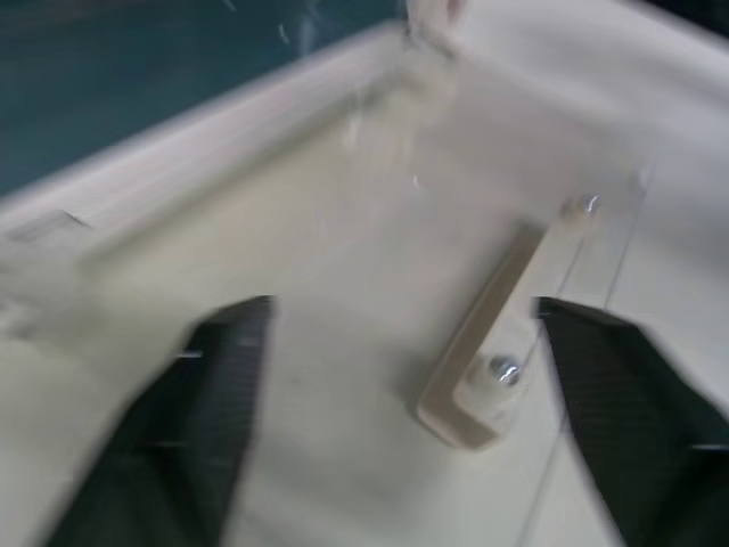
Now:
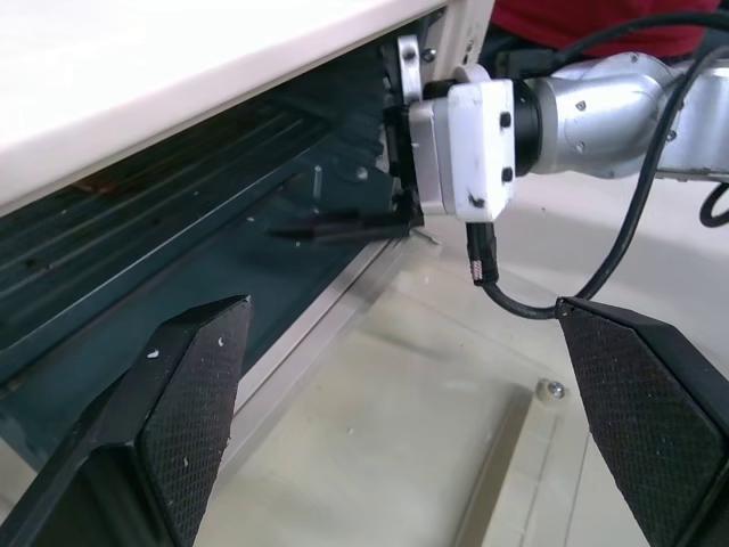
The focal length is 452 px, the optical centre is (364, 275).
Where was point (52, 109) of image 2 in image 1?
out of view
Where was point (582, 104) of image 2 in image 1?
out of view
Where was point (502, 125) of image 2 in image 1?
out of view
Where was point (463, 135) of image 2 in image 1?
out of view
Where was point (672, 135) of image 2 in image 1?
out of view
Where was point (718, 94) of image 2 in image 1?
out of view
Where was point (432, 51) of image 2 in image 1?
out of view
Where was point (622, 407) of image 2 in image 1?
on the gripper
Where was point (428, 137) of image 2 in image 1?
out of view
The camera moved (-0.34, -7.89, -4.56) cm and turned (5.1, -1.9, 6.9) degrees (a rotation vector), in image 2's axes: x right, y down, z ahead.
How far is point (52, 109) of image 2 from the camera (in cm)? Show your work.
In image 1: out of view, so can't triangulate
Estimated depth ≈ 8.3 cm
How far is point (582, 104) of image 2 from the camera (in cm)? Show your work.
In image 1: out of view, so can't triangulate
Estimated depth ≈ 20.4 cm
